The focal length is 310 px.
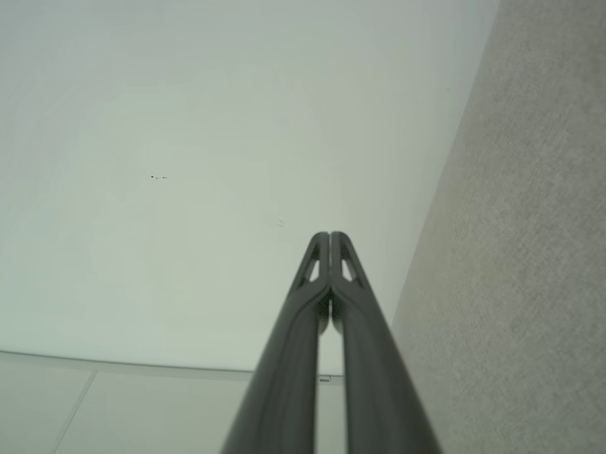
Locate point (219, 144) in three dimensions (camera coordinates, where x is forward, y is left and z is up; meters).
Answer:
(0.591, 0.156, 0.156)

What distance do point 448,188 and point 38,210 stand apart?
0.809 m

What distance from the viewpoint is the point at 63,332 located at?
90.5 cm

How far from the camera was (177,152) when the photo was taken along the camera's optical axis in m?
0.597

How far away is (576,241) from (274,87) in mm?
490

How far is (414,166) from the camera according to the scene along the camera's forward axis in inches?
22.73

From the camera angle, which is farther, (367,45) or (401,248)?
(401,248)

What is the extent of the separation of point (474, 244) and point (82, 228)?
774 mm

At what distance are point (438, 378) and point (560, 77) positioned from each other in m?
0.297

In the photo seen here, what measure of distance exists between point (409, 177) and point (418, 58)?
0.210m

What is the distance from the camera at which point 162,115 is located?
1.868 ft

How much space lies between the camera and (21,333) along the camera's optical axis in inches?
36.52

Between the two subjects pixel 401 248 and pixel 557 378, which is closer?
pixel 557 378

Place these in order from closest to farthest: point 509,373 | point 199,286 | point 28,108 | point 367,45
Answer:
point 509,373 → point 367,45 → point 28,108 → point 199,286

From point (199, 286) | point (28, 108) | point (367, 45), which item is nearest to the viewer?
point (367, 45)

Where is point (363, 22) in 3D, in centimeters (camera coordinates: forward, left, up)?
(45.9, -9.3, 31.5)

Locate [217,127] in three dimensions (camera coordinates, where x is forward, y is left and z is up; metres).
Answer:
(0.576, 0.156, 0.183)

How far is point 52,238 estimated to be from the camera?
72.7cm

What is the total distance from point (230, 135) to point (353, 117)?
0.230m

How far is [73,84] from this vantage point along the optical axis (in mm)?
548

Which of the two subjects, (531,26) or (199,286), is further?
(199,286)

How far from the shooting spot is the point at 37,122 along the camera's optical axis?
578 mm

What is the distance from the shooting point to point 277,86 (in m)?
0.528
